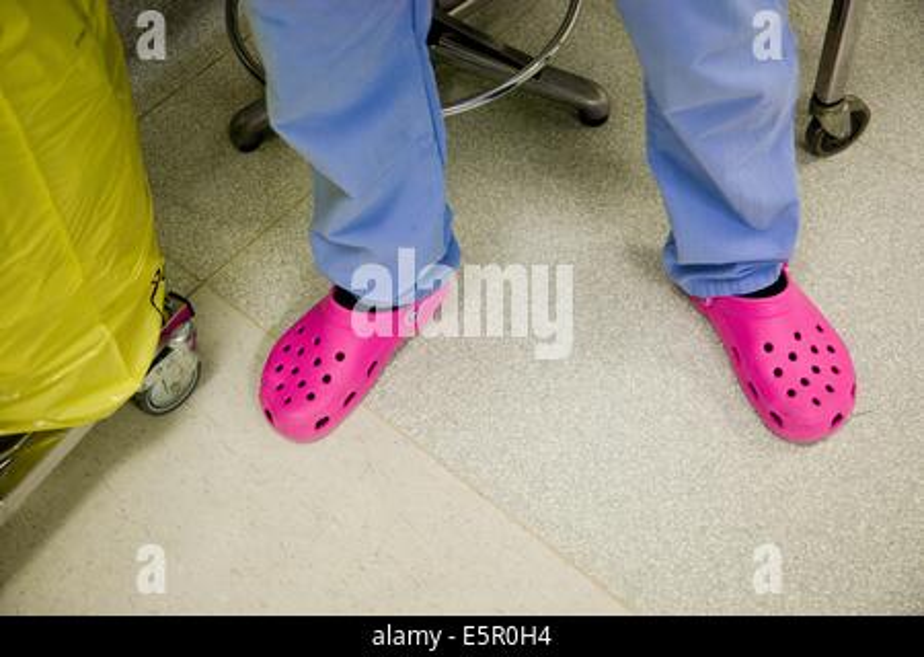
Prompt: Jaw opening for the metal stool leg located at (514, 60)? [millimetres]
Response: Maybe 39 mm.

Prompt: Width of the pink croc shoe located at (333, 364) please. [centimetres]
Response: Probably around 11.2 cm.

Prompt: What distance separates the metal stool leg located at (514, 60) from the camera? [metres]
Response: Approximately 1.778 m.

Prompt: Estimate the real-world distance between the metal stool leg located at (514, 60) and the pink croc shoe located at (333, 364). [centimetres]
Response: Straight line: 48.1 cm.

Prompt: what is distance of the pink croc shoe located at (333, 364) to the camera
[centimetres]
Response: I'd say 156.1 cm.

